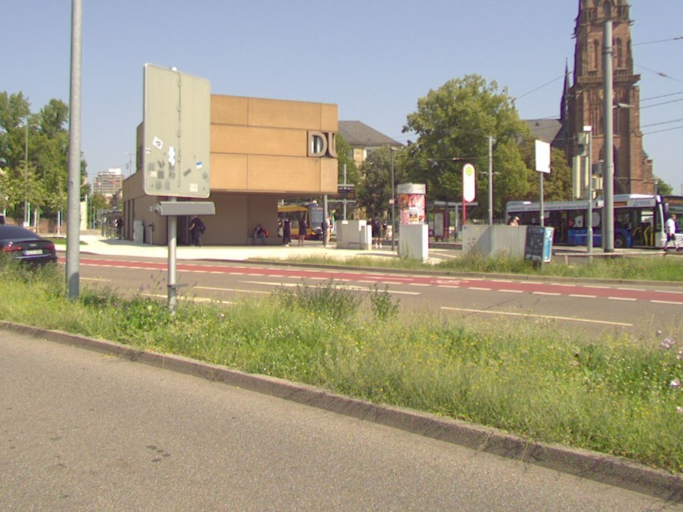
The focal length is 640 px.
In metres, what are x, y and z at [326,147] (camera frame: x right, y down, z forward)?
(-0.84, -5.62, 33.65)

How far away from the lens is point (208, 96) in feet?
27.7

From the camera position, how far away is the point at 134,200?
4201 centimetres

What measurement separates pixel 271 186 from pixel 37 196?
18450 millimetres

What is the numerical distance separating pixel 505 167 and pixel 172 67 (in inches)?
2938

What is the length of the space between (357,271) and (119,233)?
3113 centimetres

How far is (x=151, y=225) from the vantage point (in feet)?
108

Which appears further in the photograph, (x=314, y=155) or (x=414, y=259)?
(x=314, y=155)

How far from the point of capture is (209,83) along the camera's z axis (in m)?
8.51

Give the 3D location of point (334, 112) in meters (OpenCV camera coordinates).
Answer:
(-0.40, -7.50, 33.71)

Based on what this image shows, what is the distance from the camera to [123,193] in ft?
158

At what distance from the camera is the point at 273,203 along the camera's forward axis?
36.7 metres

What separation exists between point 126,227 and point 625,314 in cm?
4137

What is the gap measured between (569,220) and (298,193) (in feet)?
55.7

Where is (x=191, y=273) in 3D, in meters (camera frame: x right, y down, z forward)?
(-4.44, 0.50, 18.55)

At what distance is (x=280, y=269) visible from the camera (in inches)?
794

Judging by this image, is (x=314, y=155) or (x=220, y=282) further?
(x=314, y=155)

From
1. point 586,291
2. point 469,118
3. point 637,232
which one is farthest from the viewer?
point 469,118

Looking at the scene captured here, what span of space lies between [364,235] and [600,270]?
14.7 m

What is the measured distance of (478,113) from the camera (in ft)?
258

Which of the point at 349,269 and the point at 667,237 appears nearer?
the point at 349,269

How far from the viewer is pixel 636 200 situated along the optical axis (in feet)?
116

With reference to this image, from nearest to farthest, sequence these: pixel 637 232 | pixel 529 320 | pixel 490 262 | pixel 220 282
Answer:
1. pixel 529 320
2. pixel 220 282
3. pixel 490 262
4. pixel 637 232
